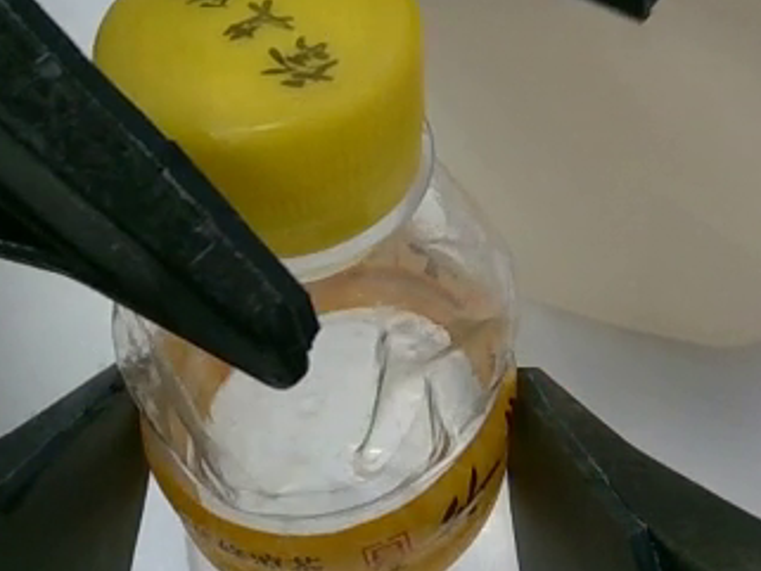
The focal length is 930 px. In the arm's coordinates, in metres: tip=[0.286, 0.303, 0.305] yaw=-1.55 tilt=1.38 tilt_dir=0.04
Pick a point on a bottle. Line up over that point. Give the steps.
Bottle: at (340, 503)
Where the gripper would land: (328, 385)
Gap right in the image ≈ 0.006 m
Gap up in the image ≈ -0.026 m
Image right, in the arm's axes = (cos(yaw), sin(yaw)) = (cos(-1.55), sin(-1.55)) = (0.021, -1.000)
Image up, in the arm's axes = (-sin(yaw), cos(yaw)) = (1.000, 0.021)
Move = gap right × image right + gap up × image up = 0.006 × (0.021, -1.000) + (-0.026) × (1.000, 0.021) = (-0.026, -0.007) m
Goal = tip + move = (0.286, 0.303) + (-0.026, -0.007) = (0.260, 0.296) m
Distance to move = √((-0.026)² + (-0.007)²) = 0.027 m
Lined up already (within 0.02 m)? 0.027 ≥ 0.02, so no
